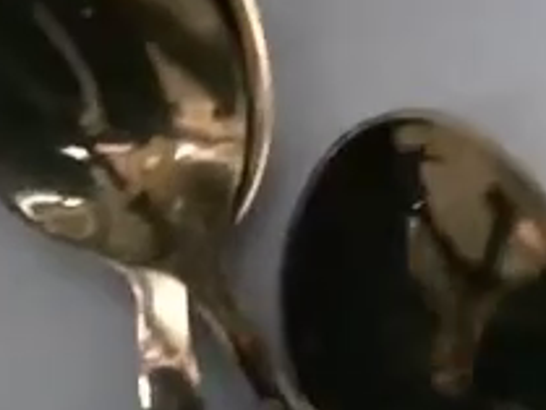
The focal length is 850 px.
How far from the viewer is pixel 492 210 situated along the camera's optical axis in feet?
0.338

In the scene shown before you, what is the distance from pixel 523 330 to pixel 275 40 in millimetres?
51

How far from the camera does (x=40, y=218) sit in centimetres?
11.4

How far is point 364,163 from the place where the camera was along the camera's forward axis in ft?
0.350

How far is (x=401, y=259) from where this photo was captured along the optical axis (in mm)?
105

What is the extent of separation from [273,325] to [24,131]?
4.1 centimetres

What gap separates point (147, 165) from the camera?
0.364 ft

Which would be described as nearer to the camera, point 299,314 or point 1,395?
point 299,314

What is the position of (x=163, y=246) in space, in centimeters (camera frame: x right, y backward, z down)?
(-1.4, -11.2, 0.6)

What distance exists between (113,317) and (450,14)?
0.211ft

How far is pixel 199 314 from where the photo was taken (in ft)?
0.385

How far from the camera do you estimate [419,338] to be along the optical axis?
0.106m

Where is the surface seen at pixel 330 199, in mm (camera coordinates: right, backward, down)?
(7, -108, 0)

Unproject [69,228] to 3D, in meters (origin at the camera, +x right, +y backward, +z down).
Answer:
(-0.027, -0.113, 0.003)

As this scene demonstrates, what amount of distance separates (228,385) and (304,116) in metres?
0.039

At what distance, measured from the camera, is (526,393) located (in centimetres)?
10.4

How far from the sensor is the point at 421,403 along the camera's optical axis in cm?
10.6

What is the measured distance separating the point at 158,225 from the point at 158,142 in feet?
0.035
